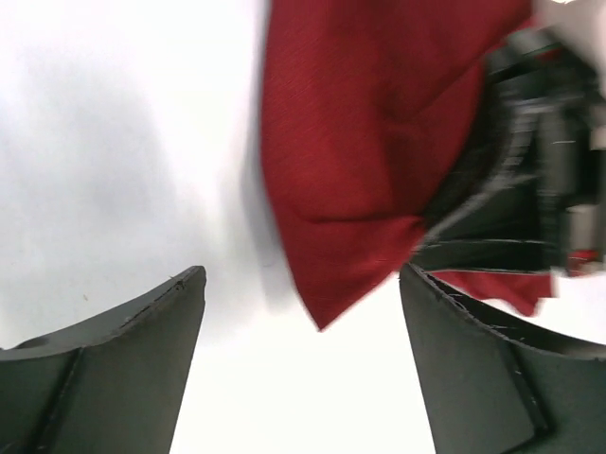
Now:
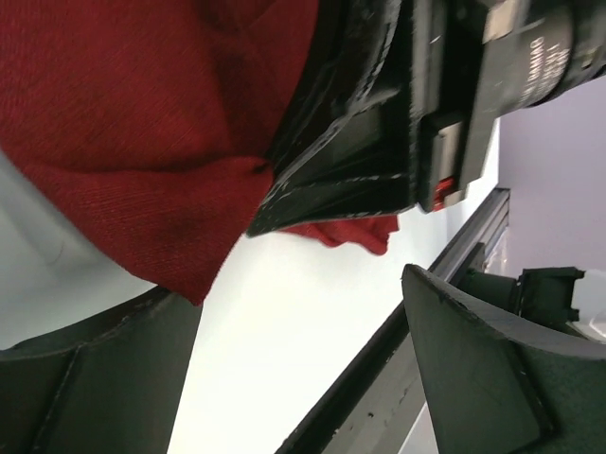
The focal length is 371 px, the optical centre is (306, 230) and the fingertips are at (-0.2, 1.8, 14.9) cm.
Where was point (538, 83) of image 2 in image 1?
out of view
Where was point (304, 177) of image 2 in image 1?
[452, 233]
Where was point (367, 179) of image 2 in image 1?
[507, 241]
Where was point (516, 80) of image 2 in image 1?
out of view
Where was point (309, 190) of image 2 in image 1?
[455, 244]
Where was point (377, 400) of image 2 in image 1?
out of view
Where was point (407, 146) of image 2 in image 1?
[540, 218]
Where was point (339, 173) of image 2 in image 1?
[482, 234]
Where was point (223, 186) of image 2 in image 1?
[384, 234]
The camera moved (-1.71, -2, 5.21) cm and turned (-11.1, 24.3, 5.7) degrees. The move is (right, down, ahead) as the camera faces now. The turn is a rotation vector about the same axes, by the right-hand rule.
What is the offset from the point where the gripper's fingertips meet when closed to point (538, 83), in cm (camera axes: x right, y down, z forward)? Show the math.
Match in image 1: out of view, so can't triangulate
Depth ~ 13.6 cm
Right of the camera = (x - centre x) * depth / focal length = (538 - 306) * 13.6 / 371 = 8.5 cm
Down from the camera = (y - centre y) * depth / focal length = (83 - 230) * 13.6 / 371 = -5.4 cm
From the fingertips = (right, down, depth) - fingertips = (8.5, -5.4, 13.6) - (-0.2, 1.8, 14.9) = (8.7, -7.2, -1.3) cm
Between the fingers? no
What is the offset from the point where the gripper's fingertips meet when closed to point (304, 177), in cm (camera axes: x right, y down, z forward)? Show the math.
Match in image 1: (452, 233)
Lens distortion: small
With the camera's turn undone = (452, 233) rotated by (11.1, -24.3, -5.7) degrees = (285, 155)
Shift in y = 155 - 177 = -22 px
Pixels from centre = 155 - 230 = -75 px
Depth = (focal length * move down - pixels from centre * move ahead) / shift = (371 * (-2) - (-75) * 5.21) / (-22) = (-742 - (-390.75)) / (-22) = -351.25 / (-22) = 16.0 cm
Right of the camera = (x - centre x) * depth / focal length = (304 - 306) * 16.0 / 371 = -0.1 cm
Down from the camera = (y - centre y) * depth / focal length = (177 - 230) * 16.0 / 371 = -2.3 cm
From the fingertips = (right, down, depth) - fingertips = (-0.1, -2.3, 16.0) - (-0.2, 1.8, 14.9) = (0.1, -4.1, 1.1) cm
Between the fingers? no
